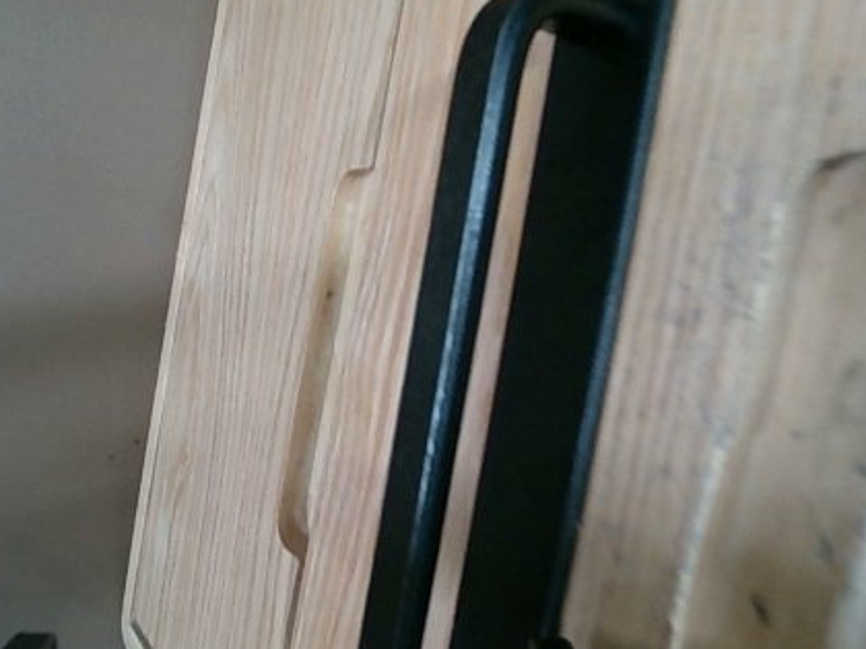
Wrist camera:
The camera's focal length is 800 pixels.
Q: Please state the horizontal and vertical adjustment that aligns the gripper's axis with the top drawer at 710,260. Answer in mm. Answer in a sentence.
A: Go 84mm right and 71mm up.
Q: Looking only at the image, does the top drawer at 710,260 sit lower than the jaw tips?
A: No.
